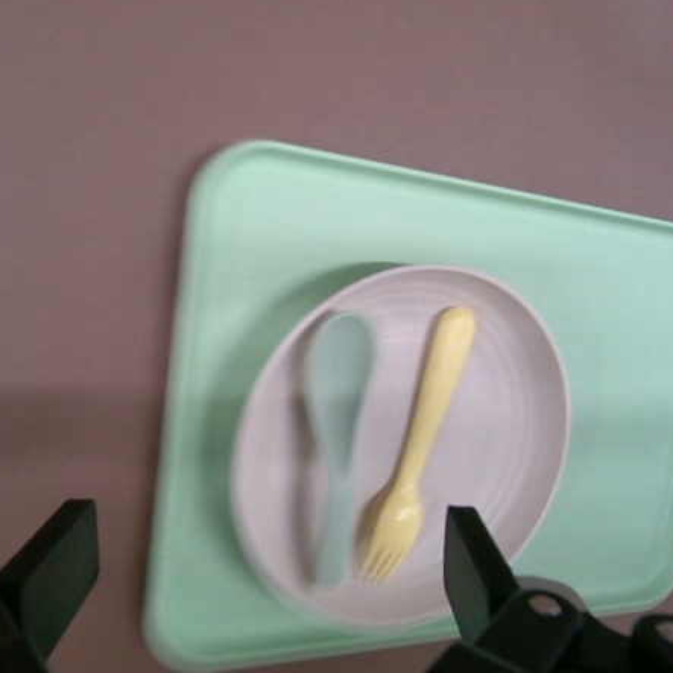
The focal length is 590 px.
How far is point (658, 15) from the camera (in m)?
0.35
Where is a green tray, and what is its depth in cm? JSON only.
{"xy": [635, 297], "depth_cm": 37.6}
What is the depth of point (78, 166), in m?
0.25
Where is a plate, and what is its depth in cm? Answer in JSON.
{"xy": [497, 453], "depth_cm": 34.1}
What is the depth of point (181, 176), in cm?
26.7
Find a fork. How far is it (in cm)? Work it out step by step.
Location: (397, 506)
Opposite edges: (377, 581), (453, 307)
Apparent size = √((453 - 377)² + (581 - 307)²) = 284 px
Physical size ≈ 15.3 cm
Depth = focal length · physical size / apparent size = 590 · 15.3 / 284 = 31.8 cm
